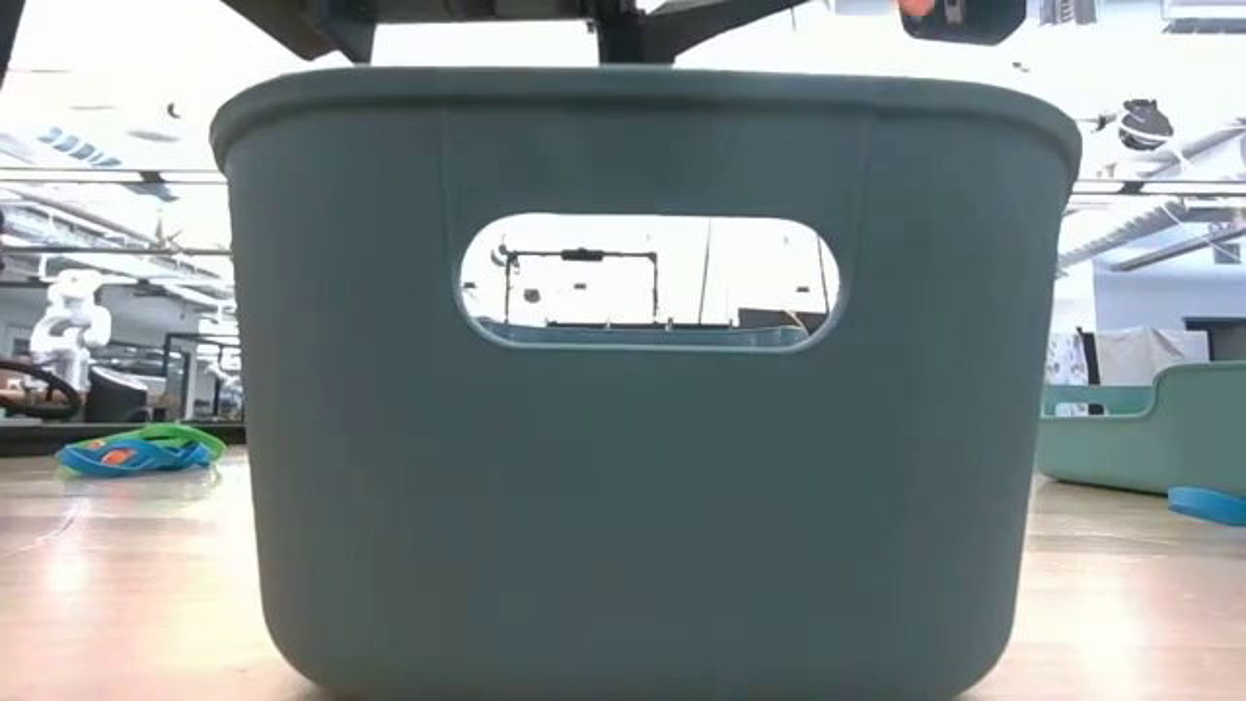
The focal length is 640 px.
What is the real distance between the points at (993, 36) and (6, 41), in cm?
56.8
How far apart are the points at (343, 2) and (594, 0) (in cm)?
11.1
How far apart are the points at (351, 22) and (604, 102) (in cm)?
12.0
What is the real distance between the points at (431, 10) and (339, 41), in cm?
4.3
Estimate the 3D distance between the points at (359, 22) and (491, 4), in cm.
6.6
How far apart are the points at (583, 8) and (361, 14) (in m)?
0.107
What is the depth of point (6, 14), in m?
0.383
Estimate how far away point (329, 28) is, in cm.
27.2
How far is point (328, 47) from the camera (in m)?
0.323
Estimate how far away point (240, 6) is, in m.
0.291
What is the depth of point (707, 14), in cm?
25.6
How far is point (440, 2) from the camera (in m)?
0.275
